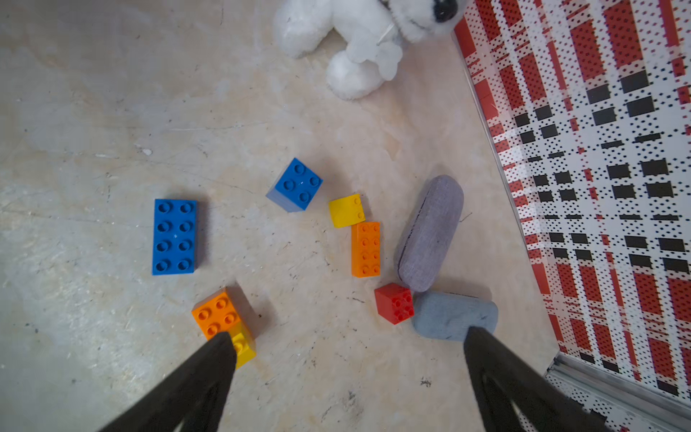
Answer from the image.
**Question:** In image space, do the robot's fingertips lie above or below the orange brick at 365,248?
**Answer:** Below

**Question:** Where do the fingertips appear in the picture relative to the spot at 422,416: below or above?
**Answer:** Above

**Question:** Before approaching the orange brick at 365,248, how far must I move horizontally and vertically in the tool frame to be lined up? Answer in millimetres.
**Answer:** right by 21 and down by 83

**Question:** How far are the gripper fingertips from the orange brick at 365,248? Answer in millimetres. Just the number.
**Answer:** 206

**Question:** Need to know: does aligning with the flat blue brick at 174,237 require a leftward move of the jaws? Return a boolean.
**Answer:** True

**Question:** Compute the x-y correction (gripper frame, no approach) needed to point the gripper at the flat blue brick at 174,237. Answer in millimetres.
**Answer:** left by 159 and down by 30

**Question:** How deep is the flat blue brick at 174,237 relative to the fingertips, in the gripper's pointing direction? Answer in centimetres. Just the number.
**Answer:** 12.4

